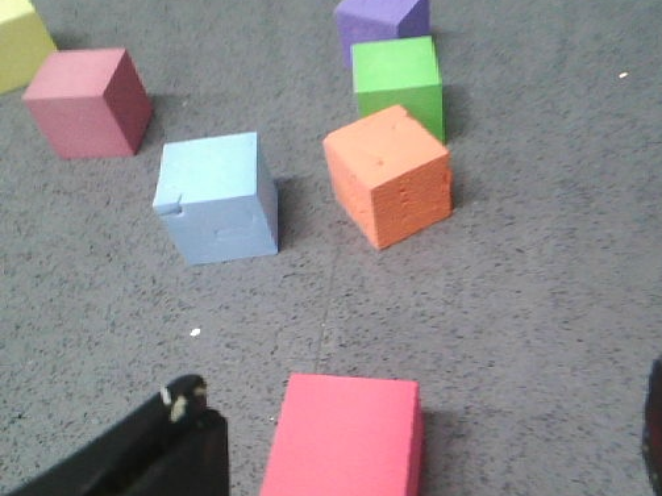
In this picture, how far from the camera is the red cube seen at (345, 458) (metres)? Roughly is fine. 0.29
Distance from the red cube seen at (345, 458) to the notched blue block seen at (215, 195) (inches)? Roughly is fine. 8
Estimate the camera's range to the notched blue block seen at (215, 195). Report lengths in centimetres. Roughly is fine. 40
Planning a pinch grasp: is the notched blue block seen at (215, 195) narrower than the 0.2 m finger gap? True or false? true
